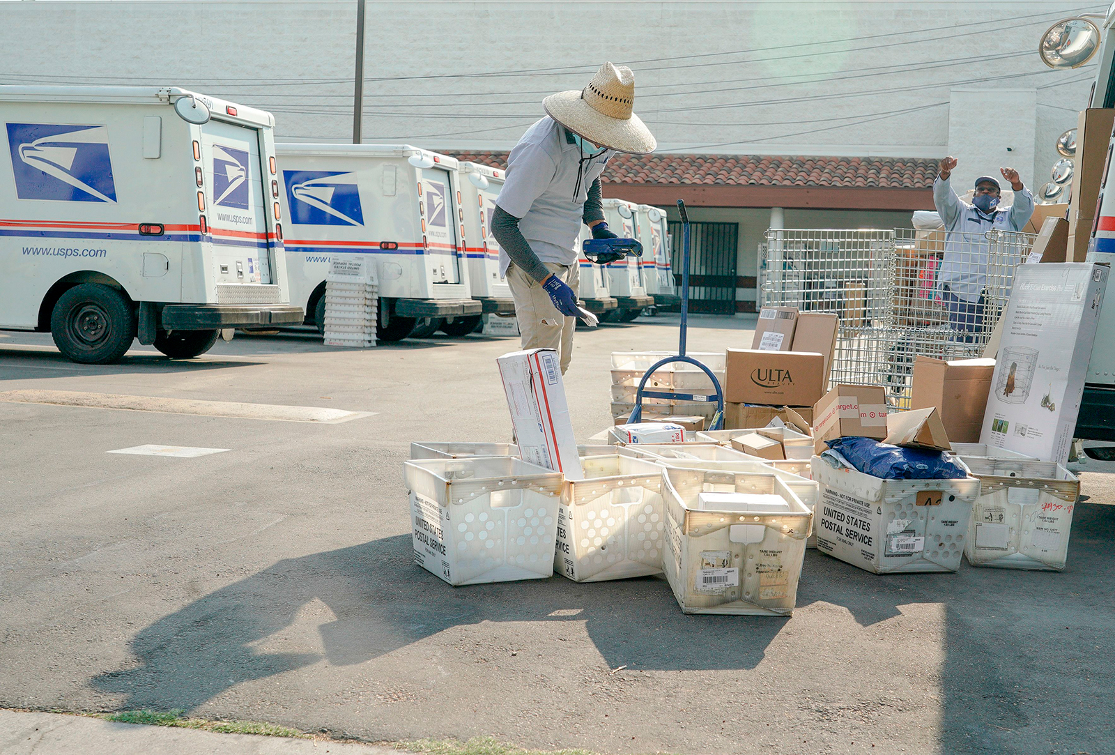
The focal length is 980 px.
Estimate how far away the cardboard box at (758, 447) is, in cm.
458.2
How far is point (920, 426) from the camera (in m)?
4.012
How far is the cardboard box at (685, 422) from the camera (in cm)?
541.0
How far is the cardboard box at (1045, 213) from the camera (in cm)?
775.4
